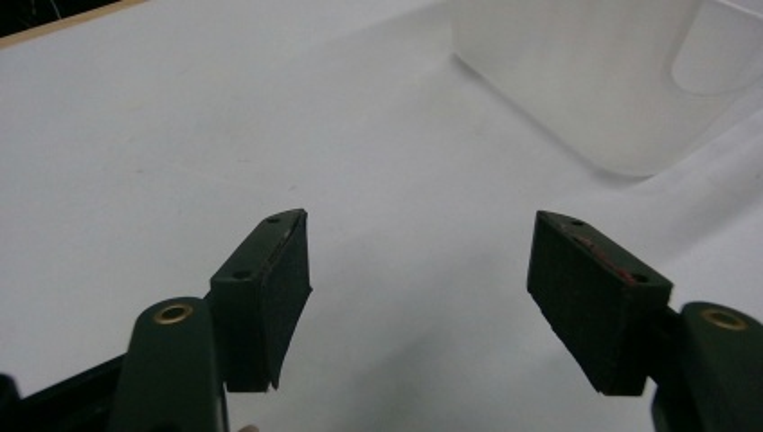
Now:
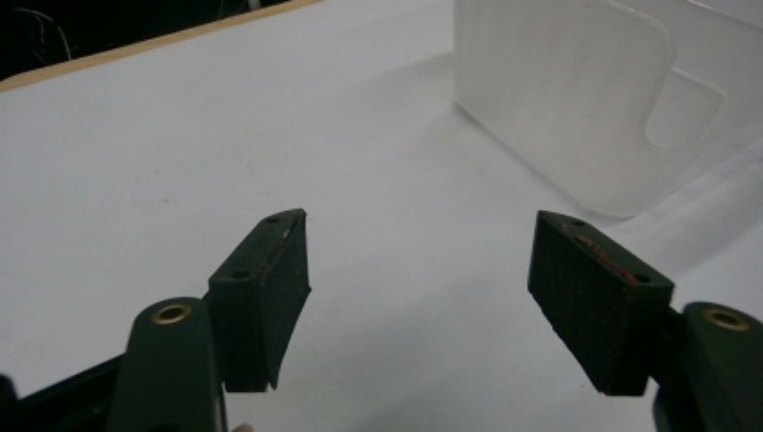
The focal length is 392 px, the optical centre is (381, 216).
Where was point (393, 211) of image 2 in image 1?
[384, 177]
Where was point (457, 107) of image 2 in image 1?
[456, 59]
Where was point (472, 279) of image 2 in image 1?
[470, 250]
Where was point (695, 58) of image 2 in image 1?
out of view
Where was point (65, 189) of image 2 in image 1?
[37, 165]
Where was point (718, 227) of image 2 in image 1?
[752, 185]
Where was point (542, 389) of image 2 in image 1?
[546, 370]
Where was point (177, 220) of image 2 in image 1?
[153, 194]
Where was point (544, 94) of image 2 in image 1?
[552, 37]
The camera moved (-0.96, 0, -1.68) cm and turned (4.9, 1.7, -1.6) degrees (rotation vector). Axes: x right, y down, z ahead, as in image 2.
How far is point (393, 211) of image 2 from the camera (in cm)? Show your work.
In image 1: (384, 177)
Lens distortion: small
Corrected for the turn = (384, 177) rotated by (-4.9, -1.7, 1.6) degrees = (373, 211)
Parallax in x = 373 - 393 = -20 px
Pixels from centre = 373 - 381 = -8 px
Depth = (focal length * move right - pixels from centre * move ahead) / parallax = (392 * (-0.96) - (-8) * (-1.68)) / (-20) = (-376.32 - 13.44) / (-20) = -389.76 / (-20) = 19.5 cm
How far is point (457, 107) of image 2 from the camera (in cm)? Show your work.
In image 1: (456, 59)
Lens distortion: small
Corrected for the turn = (456, 59) rotated by (-4.9, -1.7, 1.6) degrees = (446, 99)
Parallax in x = 446 - 457 = -11 px
Pixels from centre = 446 - 381 = 65 px
Depth = (focal length * move right - pixels from centre * move ahead) / parallax = (392 * (-0.96) - 65 * (-1.68)) / (-11) = (-376.32 - (-109.2)) / (-11) = -267.12 / (-11) = 24.3 cm
